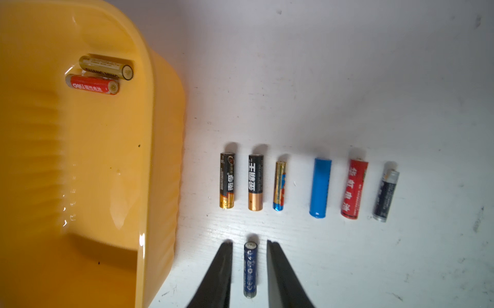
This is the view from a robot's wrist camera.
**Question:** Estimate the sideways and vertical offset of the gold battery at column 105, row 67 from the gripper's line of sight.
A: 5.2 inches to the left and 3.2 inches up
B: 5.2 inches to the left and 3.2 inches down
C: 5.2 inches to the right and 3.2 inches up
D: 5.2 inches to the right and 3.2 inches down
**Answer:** A

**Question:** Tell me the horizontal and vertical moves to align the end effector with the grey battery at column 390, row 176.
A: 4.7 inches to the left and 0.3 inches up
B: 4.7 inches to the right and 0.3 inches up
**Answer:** B

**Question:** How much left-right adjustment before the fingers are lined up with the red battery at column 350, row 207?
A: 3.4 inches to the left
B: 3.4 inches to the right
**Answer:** B

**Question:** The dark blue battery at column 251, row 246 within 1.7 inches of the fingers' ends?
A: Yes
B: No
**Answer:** B

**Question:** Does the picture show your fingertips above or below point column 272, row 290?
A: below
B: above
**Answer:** B

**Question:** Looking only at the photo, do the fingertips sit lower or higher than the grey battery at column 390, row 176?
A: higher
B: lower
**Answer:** B

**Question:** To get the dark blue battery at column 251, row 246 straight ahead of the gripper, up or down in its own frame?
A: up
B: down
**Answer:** B

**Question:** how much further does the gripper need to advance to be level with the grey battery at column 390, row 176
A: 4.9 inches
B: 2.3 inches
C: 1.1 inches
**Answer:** B

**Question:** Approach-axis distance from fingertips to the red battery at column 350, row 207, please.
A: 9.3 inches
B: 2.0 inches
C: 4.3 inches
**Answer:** B

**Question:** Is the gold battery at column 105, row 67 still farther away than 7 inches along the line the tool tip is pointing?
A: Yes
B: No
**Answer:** B

